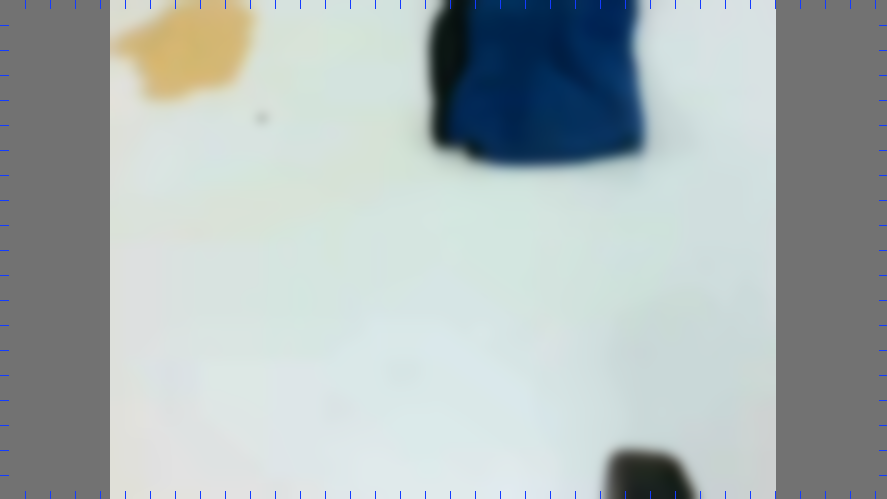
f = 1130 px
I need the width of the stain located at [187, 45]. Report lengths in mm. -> 76 millimetres
